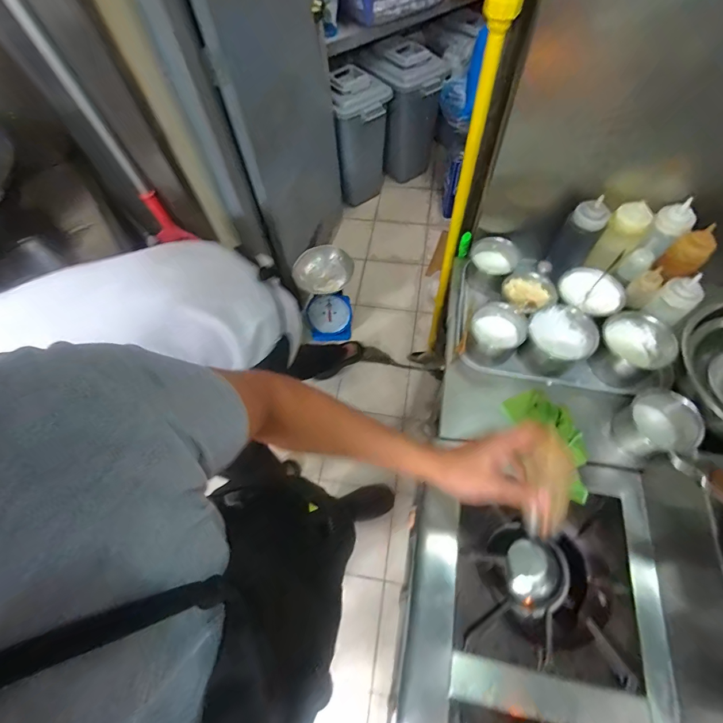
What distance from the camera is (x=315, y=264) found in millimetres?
1606

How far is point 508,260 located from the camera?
97.4 centimetres

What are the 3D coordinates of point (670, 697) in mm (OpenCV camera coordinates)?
(467, 509, 564)

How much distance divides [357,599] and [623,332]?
3.979 ft

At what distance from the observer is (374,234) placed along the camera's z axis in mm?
2073

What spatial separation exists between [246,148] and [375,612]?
1.73 m

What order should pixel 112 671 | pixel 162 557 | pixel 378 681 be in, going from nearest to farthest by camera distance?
pixel 112 671
pixel 162 557
pixel 378 681

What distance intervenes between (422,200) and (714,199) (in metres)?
1.58

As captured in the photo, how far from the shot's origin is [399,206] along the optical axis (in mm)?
2176

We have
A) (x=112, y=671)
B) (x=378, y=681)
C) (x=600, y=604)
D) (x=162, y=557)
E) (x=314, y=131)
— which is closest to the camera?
(x=112, y=671)

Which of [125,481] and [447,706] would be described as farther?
[447,706]

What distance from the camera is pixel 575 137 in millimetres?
757

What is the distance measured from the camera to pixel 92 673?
15.0 centimetres

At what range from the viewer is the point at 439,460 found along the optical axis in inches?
17.61

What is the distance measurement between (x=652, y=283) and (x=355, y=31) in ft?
5.57

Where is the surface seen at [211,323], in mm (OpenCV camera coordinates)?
(-241, -60, 598)

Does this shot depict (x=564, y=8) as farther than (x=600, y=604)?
No

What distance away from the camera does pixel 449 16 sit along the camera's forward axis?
1842mm

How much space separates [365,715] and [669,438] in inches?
47.43

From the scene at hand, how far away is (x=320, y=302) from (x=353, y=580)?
3.652 feet

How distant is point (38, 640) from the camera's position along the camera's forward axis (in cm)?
13.5

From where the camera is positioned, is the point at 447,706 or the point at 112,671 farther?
the point at 447,706

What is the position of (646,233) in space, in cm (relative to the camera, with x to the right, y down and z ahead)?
(58.6, -26.3, 76.7)
